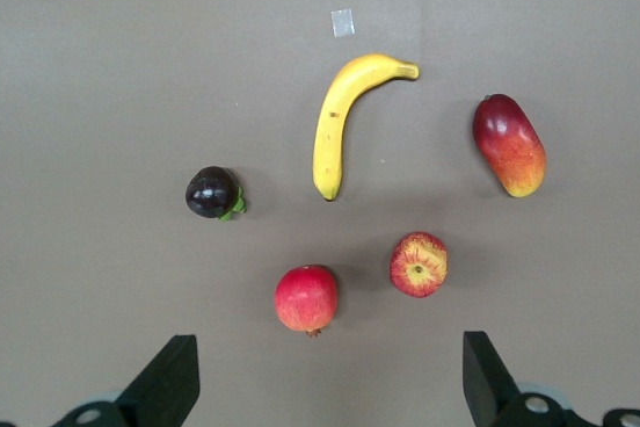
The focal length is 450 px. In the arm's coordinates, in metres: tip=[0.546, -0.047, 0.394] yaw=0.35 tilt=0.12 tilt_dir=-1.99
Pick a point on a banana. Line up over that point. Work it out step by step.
Banana: at (370, 70)
Where the gripper would land: (381, 167)
Offset right in the image ≈ -0.009 m
Offset up in the image ≈ 0.115 m
Image right, in the arm's axes = (cos(yaw), sin(yaw)) = (cos(0.35), sin(0.35)) = (0.939, 0.343)
Image up, in the arm's axes = (-sin(yaw), cos(yaw)) = (-0.343, 0.939)
Move = offset right × image right + offset up × image up = -0.009 × (0.939, 0.343) + 0.115 × (-0.343, 0.939) = (-0.048, 0.105) m
New position = tip + move = (0.546, -0.047) + (-0.048, 0.105) = (0.498, 0.058) m
Length of the move = √((-0.048)² + 0.105²) = 0.115 m
Already lined up (within 0.02 m)? 0.115 ≥ 0.02, so no
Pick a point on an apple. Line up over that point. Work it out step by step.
Apple: at (419, 263)
Where the gripper would land: (381, 167)
Offset right in the image ≈ 0.045 m
Offset up in the image ≈ -0.101 m
Image right, in the arm's axes = (cos(yaw), sin(yaw)) = (cos(0.35), sin(0.35)) = (0.939, 0.343)
Image up, in the arm's axes = (-sin(yaw), cos(yaw)) = (-0.343, 0.939)
Move = offset right × image right + offset up × image up = 0.045 × (0.939, 0.343) + (-0.101) × (-0.343, 0.939) = (0.077, -0.079) m
New position = tip + move = (0.546, -0.047) + (0.077, -0.079) = (0.623, -0.126) m
Length of the move = √(0.077² + (-0.079)²) = 0.110 m
Already lined up (within 0.02 m)? 0.110 ≥ 0.02, so no
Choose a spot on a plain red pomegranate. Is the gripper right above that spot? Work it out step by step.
Plain red pomegranate: at (305, 296)
Where the gripper would land: (381, 167)
Offset right in the image ≈ -0.087 m
Offset up in the image ≈ -0.143 m
Image right, in the arm's axes = (cos(yaw), sin(yaw)) = (cos(0.35), sin(0.35)) = (0.939, 0.343)
Image up, in the arm's axes = (-sin(yaw), cos(yaw)) = (-0.343, 0.939)
Move = offset right × image right + offset up × image up = -0.087 × (0.939, 0.343) + (-0.143) × (-0.343, 0.939) = (-0.033, -0.164) m
New position = tip + move = (0.546, -0.047) + (-0.033, -0.164) = (0.513, -0.211) m
Length of the move = √((-0.033)² + (-0.164)²) = 0.167 m
Lined up (within 0.02 m)? 0.167 ≥ 0.02, so no
